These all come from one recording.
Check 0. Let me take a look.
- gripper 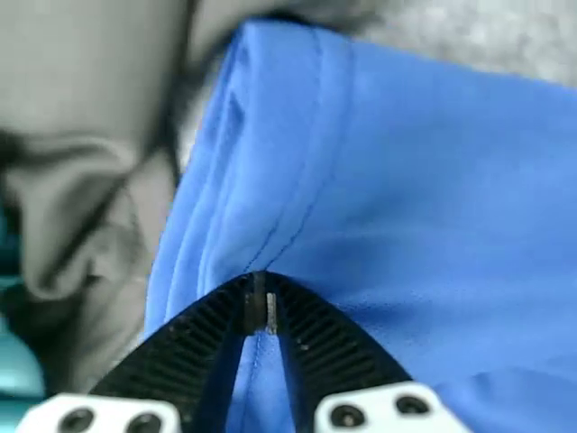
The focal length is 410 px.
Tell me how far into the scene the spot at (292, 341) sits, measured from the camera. 0.095 m
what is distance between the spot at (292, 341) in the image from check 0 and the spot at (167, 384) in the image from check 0 0.029 m
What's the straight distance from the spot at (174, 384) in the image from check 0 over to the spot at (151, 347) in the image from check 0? 0.013 m
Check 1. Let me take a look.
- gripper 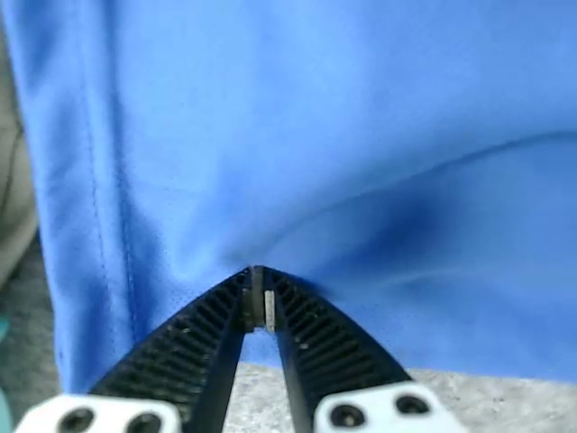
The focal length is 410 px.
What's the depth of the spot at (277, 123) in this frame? 0.109 m
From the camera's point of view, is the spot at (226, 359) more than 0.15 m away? no
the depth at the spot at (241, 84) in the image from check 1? 0.106 m
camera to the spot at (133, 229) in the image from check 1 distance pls 0.120 m
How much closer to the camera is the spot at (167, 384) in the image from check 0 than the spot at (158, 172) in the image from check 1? 0.033 m
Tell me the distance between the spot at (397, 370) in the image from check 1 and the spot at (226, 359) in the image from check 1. 0.040 m
